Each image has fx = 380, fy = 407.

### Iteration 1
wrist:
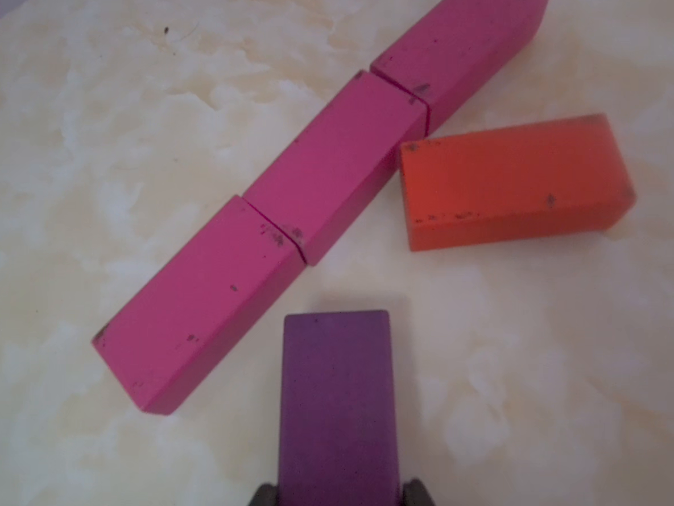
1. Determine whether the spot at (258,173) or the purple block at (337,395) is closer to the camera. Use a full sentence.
Of the spot at (258,173) and the purple block at (337,395), the lower depth value goes to the purple block at (337,395).

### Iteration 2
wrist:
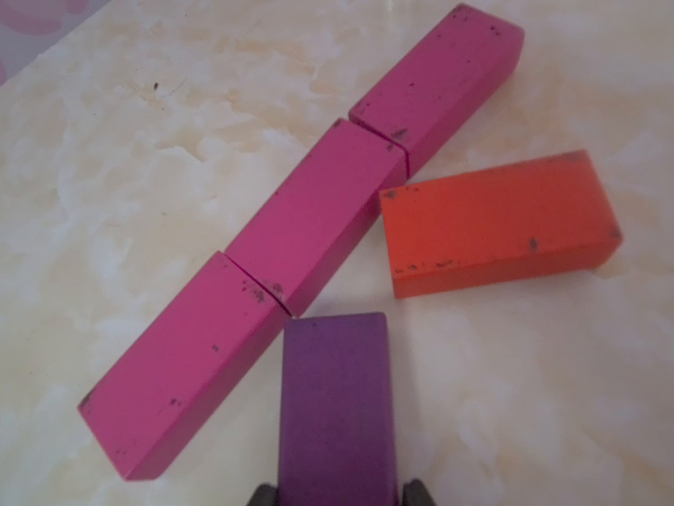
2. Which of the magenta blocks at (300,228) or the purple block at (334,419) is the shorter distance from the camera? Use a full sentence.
For the magenta blocks at (300,228) versus the purple block at (334,419), closer to the camera is the purple block.
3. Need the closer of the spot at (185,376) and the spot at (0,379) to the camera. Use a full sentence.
Between the spot at (185,376) and the spot at (0,379), the one that comes first in depth is the spot at (185,376).

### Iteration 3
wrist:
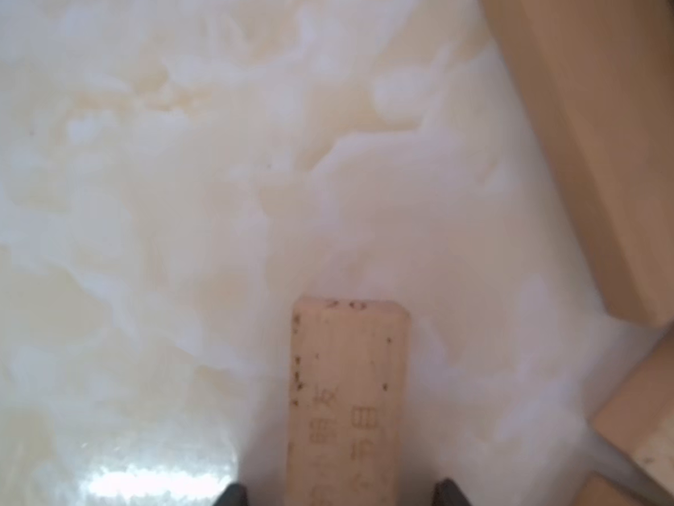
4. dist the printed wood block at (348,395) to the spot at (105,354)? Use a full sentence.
The real-world distance between the printed wood block at (348,395) and the spot at (105,354) is approximately 6cm.

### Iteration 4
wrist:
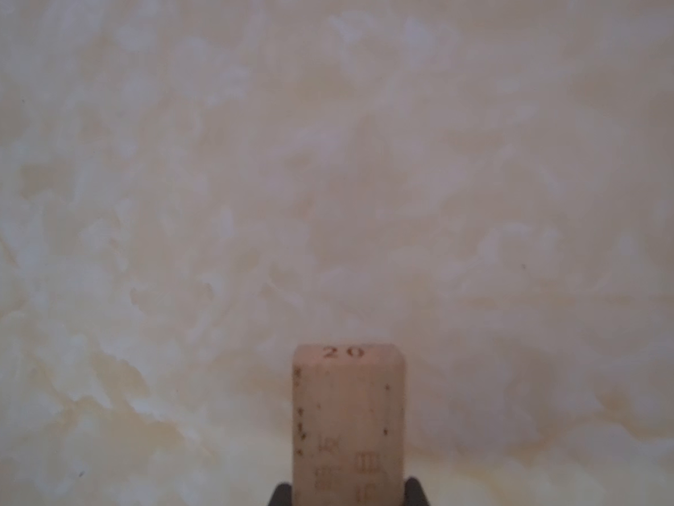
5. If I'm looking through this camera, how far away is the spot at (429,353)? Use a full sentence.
The range from the camera to the spot at (429,353) is 13cm.

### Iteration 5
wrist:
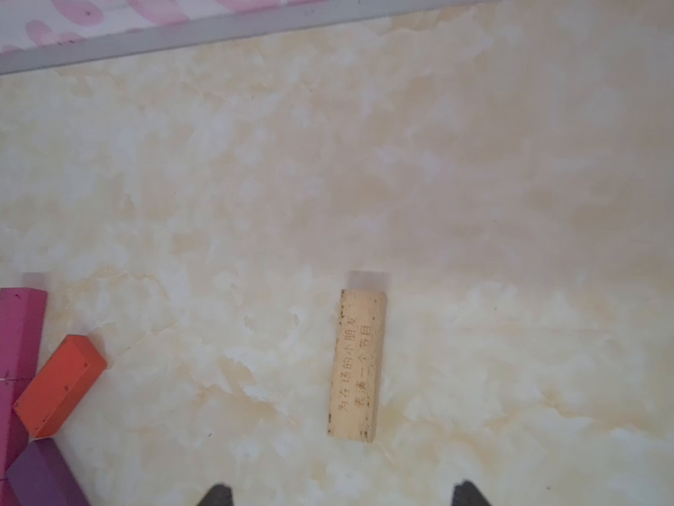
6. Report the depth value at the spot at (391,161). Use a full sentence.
The z-distance from the camera to the spot at (391,161) is 24cm.
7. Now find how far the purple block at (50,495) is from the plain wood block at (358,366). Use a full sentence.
Going straight from the plain wood block at (358,366) to the purple block at (50,495) covers 21cm.
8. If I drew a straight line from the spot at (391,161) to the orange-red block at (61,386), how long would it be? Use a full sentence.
The straight-line distance between the spot at (391,161) and the orange-red block at (61,386) is 26cm.

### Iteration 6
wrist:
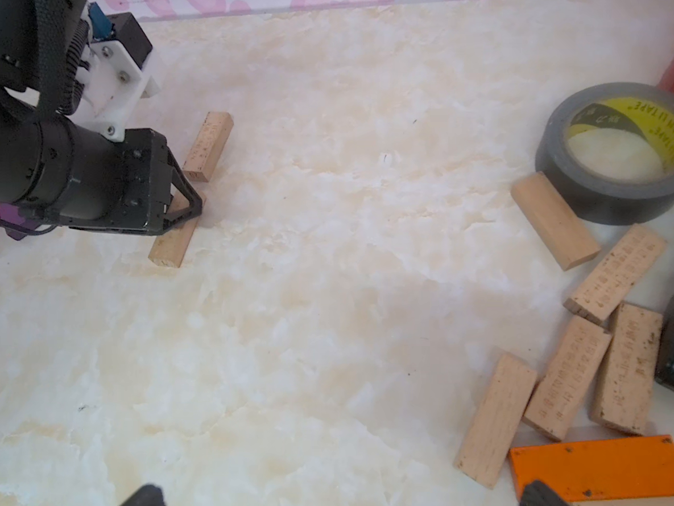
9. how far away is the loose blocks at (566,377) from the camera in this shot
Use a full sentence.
The range from the camera to the loose blocks at (566,377) is 24cm.
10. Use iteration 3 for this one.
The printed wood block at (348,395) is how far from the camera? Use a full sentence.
Measured from the camera, the printed wood block at (348,395) is 7cm away.
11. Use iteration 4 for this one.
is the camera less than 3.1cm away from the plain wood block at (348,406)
No
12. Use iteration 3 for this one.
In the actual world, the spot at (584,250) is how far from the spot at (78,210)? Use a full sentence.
In the real scene, the spot at (584,250) and the spot at (78,210) are separated by 12cm, point to point.
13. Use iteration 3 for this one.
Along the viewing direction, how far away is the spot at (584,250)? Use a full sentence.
The scene depth at the spot at (584,250) is 9cm.
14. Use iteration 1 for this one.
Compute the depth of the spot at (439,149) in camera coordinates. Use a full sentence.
Seen from the camera, the spot at (439,149) lies at a depth of 12cm.
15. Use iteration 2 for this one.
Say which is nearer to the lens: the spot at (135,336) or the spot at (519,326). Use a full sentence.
In the depth comparison of the spot at (135,336) and the spot at (519,326), the closer one is the spot at (519,326).
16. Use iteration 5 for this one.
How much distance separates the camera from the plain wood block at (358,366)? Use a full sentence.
The z-distance from the camera to the plain wood block at (358,366) is 20cm.
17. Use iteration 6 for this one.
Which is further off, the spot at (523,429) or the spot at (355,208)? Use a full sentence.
Out of the spot at (523,429) and the spot at (355,208), the one further from the camera is the spot at (355,208).
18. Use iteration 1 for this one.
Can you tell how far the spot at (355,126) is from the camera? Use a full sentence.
The spot at (355,126) sits 13cm from the camera.
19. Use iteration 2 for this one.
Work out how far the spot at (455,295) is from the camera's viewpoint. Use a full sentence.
The camera is separated from the spot at (455,295) by 12cm.
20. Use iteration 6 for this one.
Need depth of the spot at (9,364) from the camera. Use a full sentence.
The spot at (9,364) appears at a camera distance of 34cm.
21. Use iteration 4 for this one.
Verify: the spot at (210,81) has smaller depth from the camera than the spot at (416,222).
No
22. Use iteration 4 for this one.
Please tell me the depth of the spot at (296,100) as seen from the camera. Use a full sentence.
The spot at (296,100) appears at a camera distance of 16cm.
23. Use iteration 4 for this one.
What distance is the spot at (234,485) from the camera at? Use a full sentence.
The z-distance from the camera to the spot at (234,485) is 14cm.
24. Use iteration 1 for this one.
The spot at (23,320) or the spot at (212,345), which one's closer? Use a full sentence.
Measured from the camera, the closer of the spot at (212,345) and the spot at (23,320) is the spot at (212,345).
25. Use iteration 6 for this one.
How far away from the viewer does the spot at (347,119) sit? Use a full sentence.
The distance between the lens and the spot at (347,119) is 40cm.
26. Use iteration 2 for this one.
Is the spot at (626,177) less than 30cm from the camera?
Yes
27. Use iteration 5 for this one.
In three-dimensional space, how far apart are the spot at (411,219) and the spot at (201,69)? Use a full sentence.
A straight line from the spot at (411,219) to the spot at (201,69) would be 19cm long.
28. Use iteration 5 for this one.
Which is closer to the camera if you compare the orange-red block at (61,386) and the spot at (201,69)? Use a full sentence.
Of the orange-red block at (61,386) and the spot at (201,69), the one in front from the camera's view is the orange-red block at (61,386).
